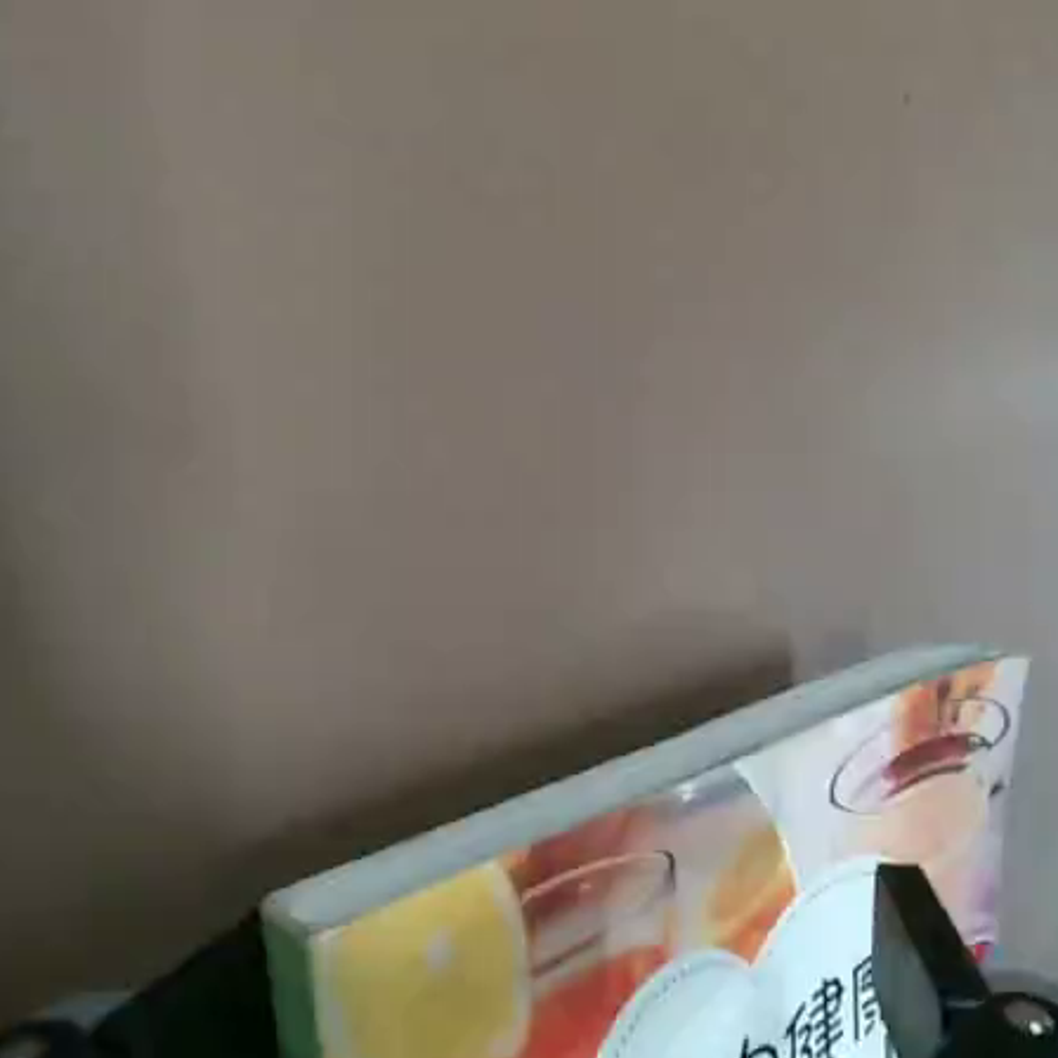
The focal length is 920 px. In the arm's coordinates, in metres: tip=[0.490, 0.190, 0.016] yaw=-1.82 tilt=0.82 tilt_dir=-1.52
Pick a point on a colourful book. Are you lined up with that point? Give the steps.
Colourful book: pixel (624, 950)
Spot straight below the gripper: (609, 876)
Gap right in the picture: about -0.008 m
Gap up in the picture: about -0.007 m
Picture right, in the arm's axes = (cos(yaw), sin(yaw)) = (cos(-1.82), sin(-1.82)) = (-0.247, -0.969)
Picture up, in the arm's axes = (-sin(yaw), cos(yaw)) = (0.969, -0.247)
Move = gap right * picture right + gap up * picture up = -0.008 * (-0.247, -0.969) + (-0.007) * (0.969, -0.247) = (-0.005, 0.009) m
Target = tip + move = (0.490, 0.190) + (-0.005, 0.009) = (0.485, 0.199) m
Length of the move = sqrt((-0.005)^2 + 0.009^2) = 0.010 m
Lined up (within 0.02 m)? 0.010 < 0.02, so yes
